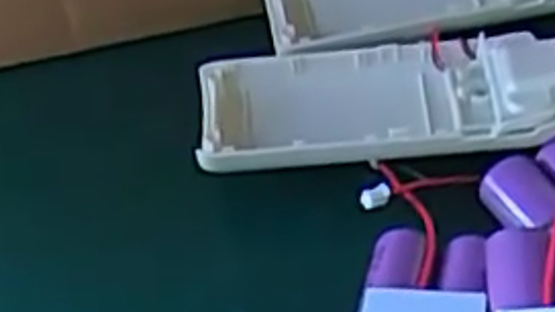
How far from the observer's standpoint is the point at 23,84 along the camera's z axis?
16.33 inches

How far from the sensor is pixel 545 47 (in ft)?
1.138

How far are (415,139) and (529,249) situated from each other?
0.049 meters

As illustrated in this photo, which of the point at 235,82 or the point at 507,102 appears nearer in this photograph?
the point at 507,102

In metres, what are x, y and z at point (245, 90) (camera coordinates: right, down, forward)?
(-0.010, -0.020, 0.370)

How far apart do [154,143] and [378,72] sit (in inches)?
3.11

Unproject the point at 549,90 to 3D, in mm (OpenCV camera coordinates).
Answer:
(76, -18, 334)

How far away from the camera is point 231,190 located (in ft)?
1.192

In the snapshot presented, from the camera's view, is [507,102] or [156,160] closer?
[507,102]

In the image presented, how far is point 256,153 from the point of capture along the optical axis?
33.9 cm

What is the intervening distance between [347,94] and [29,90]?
116 millimetres

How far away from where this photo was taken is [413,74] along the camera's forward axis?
367 millimetres

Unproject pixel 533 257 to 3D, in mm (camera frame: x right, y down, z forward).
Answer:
(65, 26, 303)

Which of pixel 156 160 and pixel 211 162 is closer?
pixel 211 162

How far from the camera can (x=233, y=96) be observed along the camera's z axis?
369 millimetres

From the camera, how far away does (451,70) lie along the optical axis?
36.0 cm

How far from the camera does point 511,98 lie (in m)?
0.335

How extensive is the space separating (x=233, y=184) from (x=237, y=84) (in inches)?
1.23

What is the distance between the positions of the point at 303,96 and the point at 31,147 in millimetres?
98

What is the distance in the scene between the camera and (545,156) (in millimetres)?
342
